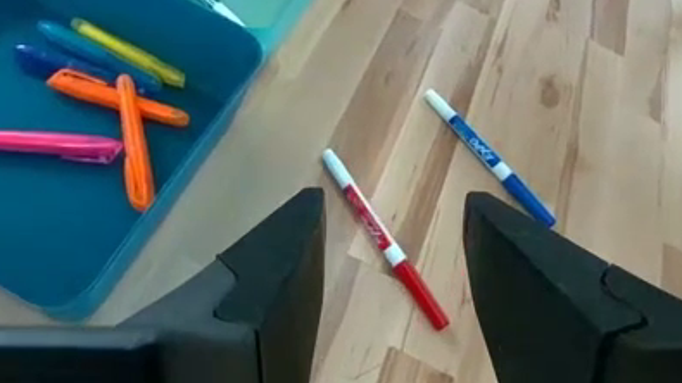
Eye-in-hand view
**Question:** Distance from the jaw tips to the red marker at (406, 273) along the approach axis? Tell me briefly.
**Answer:** Close to 20.4 cm.

**Question:** Report the horizontal and vertical correction that brings the gripper in line with the red marker at (406, 273). Answer in a sentence.
**Answer:** You'd go 2.2 cm to the right and 15.5 cm down.

**Question:** Left/right offset of the blue marker at (517, 188) with respect to the end effector? Tell me briefly.
**Answer:** 10.9 cm to the right or so.

**Question:** Would a 10 cm advance of the TCP along its approach vector fall short of the blue marker at (517, 188)? Yes or no?
**Answer:** Yes.

